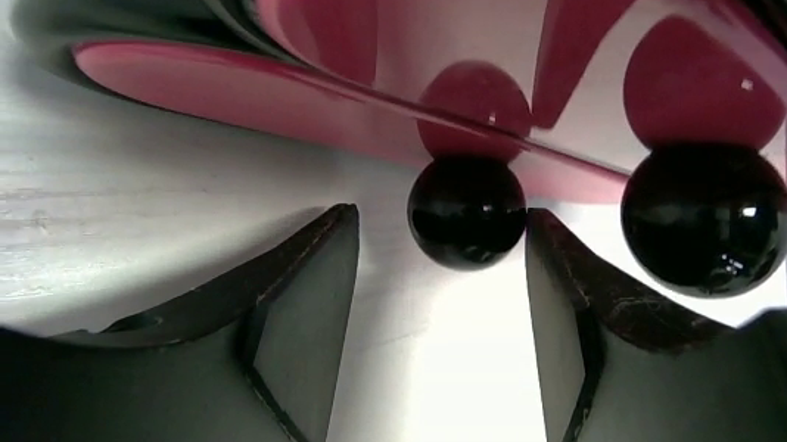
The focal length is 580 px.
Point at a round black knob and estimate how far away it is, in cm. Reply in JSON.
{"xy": [705, 207], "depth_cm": 10.0}
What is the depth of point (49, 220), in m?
0.111
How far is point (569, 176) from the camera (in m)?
0.159
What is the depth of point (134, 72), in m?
0.102
